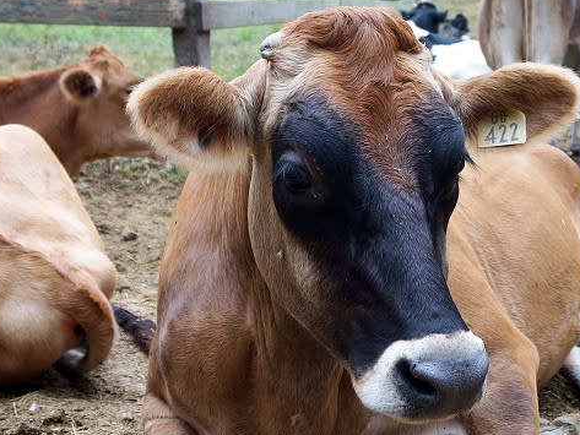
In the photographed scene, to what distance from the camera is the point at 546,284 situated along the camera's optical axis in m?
3.48

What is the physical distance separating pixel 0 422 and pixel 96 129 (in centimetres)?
364

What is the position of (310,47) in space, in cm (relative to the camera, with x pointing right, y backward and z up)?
(6, -233, 46)

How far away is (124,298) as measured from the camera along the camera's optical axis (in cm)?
469

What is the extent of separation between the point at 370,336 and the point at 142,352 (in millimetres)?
2316

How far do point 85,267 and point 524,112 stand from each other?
214 centimetres

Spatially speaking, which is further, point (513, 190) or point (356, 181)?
point (513, 190)

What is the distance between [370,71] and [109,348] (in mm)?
1998

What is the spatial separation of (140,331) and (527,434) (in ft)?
7.01

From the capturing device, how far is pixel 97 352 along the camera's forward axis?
12.0 feet

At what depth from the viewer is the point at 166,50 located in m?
12.2

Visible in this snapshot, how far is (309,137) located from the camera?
2119 mm

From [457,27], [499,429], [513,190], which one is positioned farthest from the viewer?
[457,27]

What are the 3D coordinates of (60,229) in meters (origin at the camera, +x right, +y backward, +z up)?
(-1.04, -4.06, -0.06)

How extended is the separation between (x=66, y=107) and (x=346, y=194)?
15.9 feet

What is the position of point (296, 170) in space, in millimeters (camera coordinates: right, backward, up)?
(16, -2139, 114)

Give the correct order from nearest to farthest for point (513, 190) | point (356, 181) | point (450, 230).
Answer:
point (356, 181), point (450, 230), point (513, 190)

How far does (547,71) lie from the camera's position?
2513mm

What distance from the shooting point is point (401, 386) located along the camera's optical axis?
6.32 ft

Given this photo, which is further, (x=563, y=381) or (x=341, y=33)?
(x=563, y=381)

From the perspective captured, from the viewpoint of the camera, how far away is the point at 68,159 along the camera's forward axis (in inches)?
261

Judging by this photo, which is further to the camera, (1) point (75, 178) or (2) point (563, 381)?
(1) point (75, 178)

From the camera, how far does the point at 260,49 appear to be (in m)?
2.44
